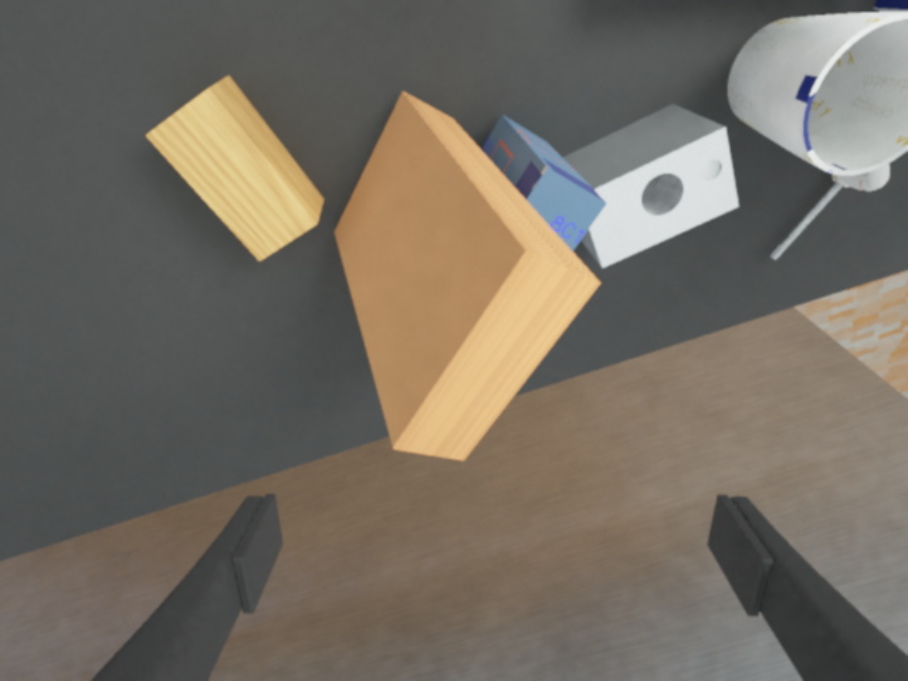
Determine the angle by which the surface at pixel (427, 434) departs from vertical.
roughly 78 deg
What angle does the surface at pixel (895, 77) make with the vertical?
roughly 4 deg
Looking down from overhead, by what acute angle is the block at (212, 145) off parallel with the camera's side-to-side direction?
roughly 59 deg
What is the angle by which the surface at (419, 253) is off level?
roughly 78 deg
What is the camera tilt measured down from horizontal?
roughly 56 deg
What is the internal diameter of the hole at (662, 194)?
roughly 0.025 m
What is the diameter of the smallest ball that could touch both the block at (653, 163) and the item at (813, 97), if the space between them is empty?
roughly 0.029 m
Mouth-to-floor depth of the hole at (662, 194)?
roughly 0.033 m
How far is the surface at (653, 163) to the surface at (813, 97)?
roughly 0.080 m
